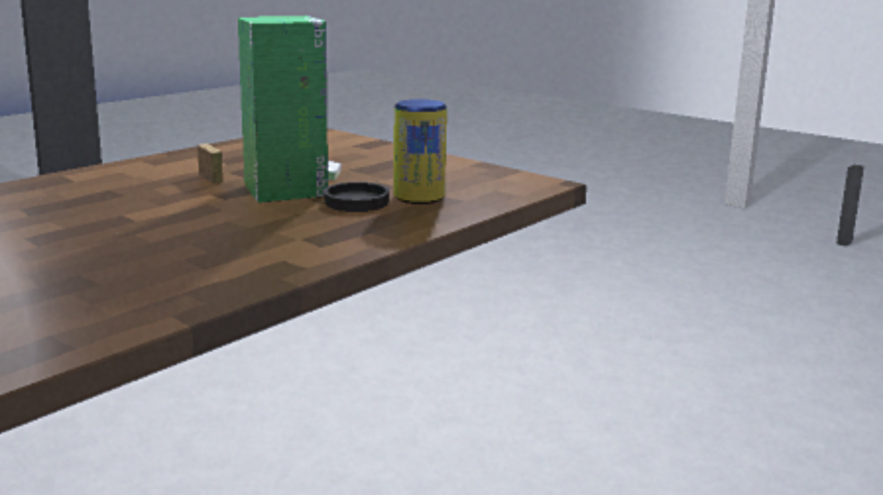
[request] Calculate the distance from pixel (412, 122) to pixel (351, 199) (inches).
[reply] 5 in.
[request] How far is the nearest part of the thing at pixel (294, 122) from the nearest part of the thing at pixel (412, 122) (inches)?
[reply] 3 in.
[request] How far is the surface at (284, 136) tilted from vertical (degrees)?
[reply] 0 deg.
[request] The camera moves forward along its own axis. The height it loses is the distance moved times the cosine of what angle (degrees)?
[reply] 70 deg.
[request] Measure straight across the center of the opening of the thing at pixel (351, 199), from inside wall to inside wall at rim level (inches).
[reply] 3 in.
